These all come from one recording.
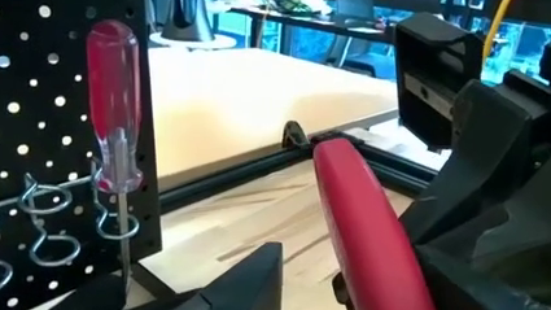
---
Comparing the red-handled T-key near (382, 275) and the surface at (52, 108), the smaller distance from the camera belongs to the red-handled T-key near (382, 275).
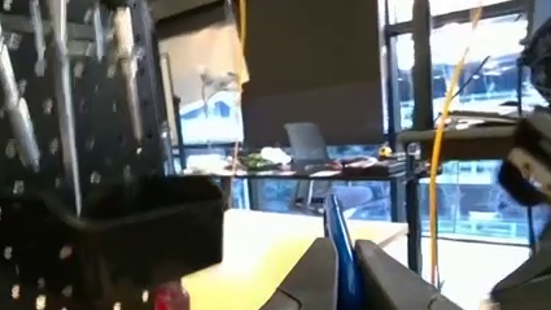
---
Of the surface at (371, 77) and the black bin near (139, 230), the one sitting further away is the surface at (371, 77).
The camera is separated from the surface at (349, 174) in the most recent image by 83.6 inches.
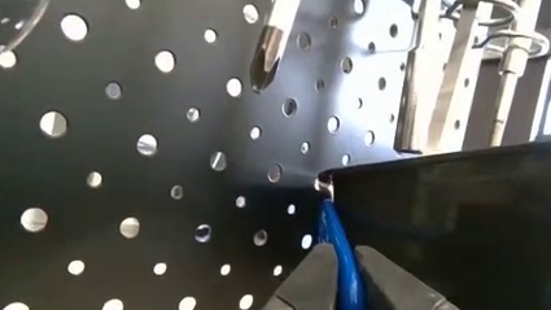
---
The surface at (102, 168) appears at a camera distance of 7.9 inches.
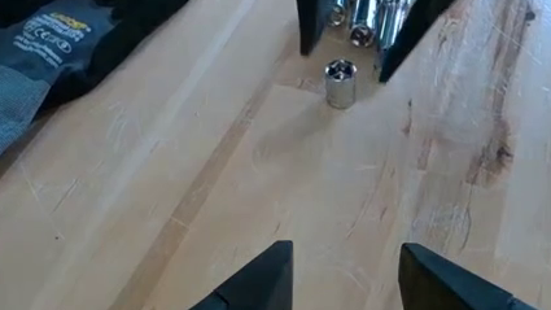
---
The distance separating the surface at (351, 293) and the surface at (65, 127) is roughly 7.4 inches.
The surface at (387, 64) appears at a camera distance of 7.7 inches.
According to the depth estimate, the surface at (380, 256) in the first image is 3.5 inches from the camera.
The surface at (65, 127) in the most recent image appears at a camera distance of 9.9 inches.
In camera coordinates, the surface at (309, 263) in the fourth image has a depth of 7.1 inches.
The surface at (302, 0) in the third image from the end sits 140.5 inches from the camera.
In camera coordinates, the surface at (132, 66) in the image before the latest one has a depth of 8.0 inches.
